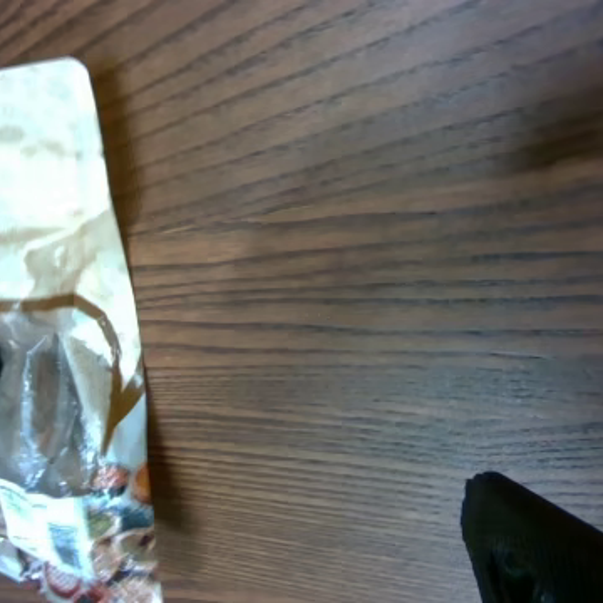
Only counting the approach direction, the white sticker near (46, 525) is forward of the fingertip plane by 104 millimeters.
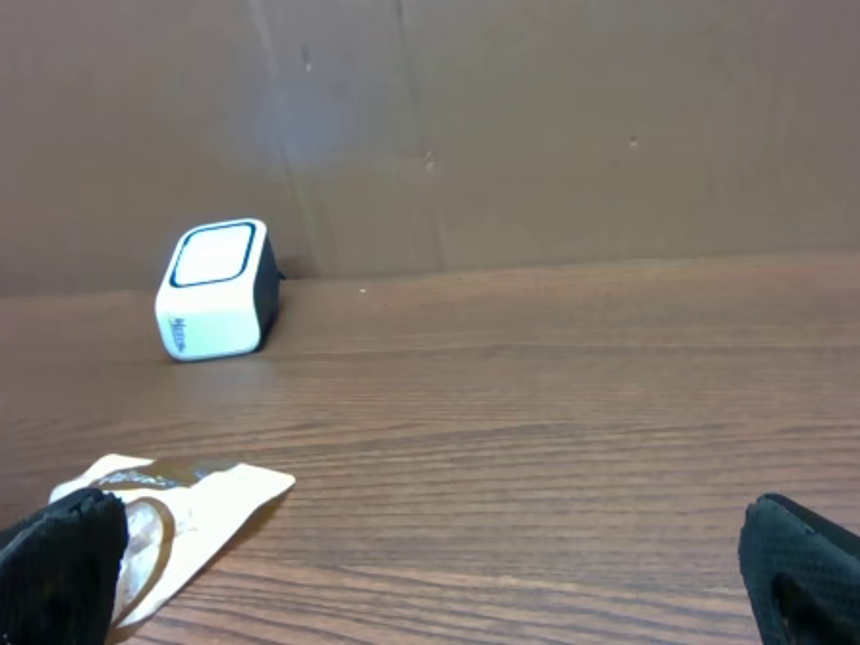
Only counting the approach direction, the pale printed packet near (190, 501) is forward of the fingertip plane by 228 millimeters.
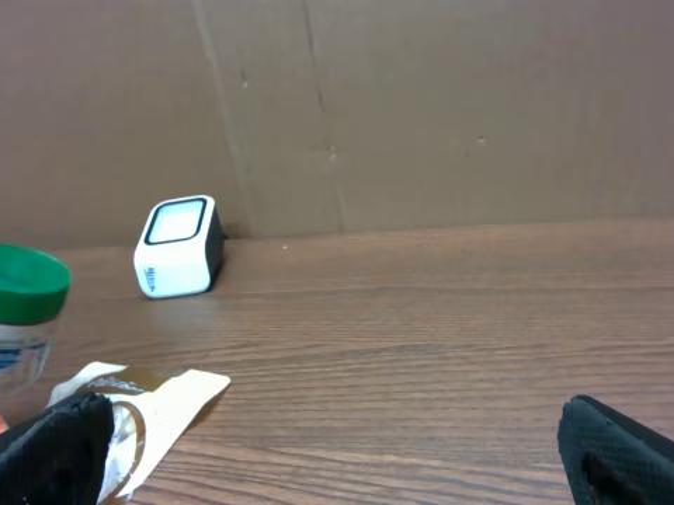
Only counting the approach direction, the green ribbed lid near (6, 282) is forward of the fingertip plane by 173 millimeters.
